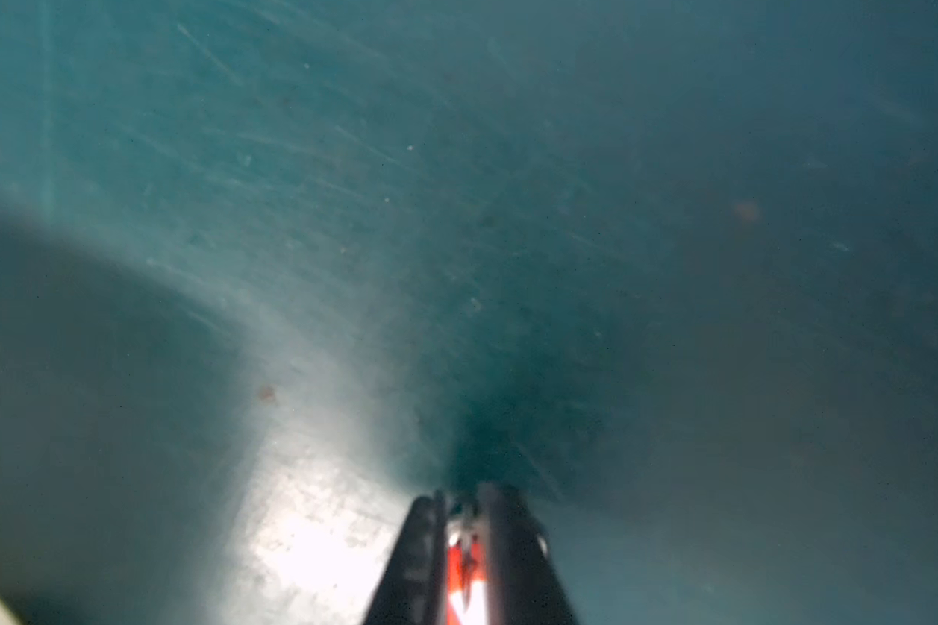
Fingertips to the red tag @ (465, 595), what's the distance? Tell me briefly. Answer: About 0.008 m.
